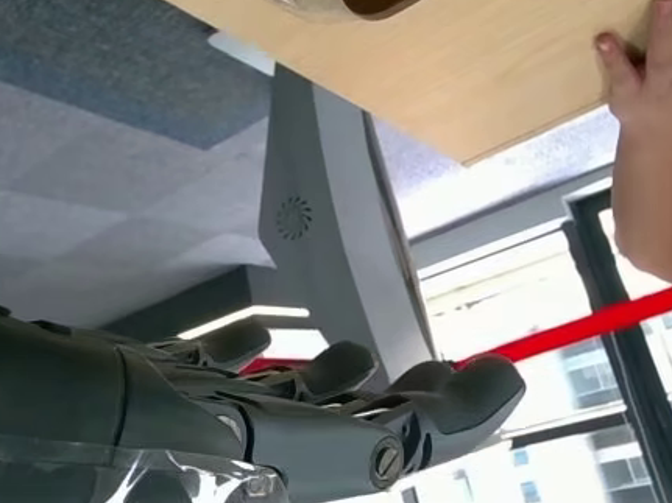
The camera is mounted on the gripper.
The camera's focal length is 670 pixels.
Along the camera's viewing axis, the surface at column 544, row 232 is 12.4 ft out.
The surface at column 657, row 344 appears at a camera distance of 11.5 ft.
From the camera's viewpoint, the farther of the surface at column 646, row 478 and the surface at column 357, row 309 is the surface at column 646, row 478.
